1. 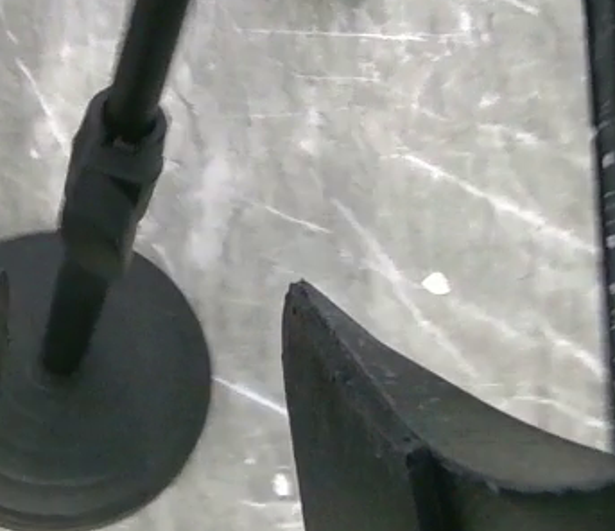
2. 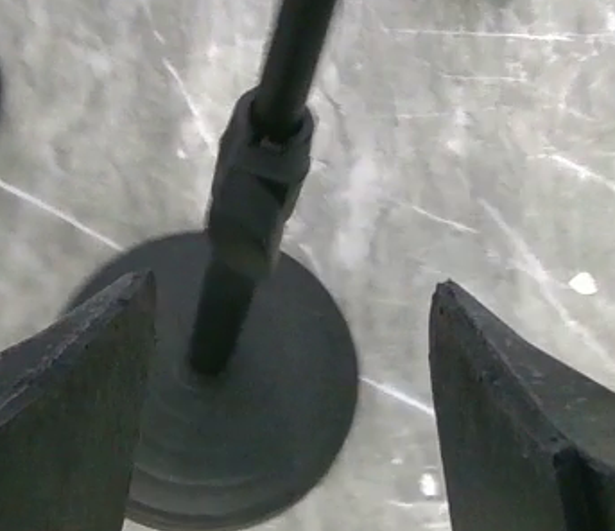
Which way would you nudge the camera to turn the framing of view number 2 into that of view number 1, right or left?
right
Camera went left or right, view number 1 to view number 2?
left
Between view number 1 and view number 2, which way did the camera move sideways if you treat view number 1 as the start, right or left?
left
